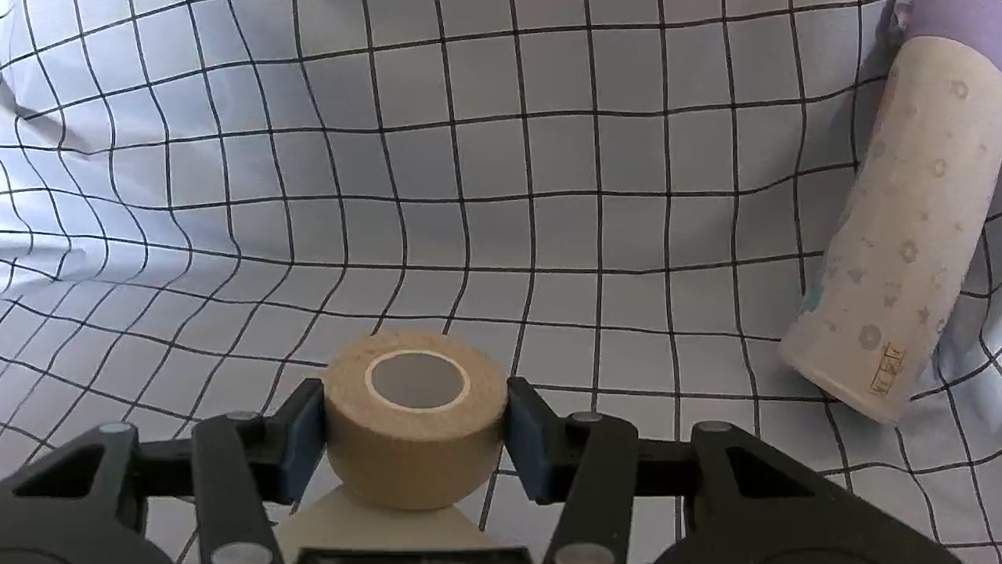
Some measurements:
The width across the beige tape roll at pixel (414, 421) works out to 4cm.
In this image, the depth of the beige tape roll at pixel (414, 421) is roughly 12cm.
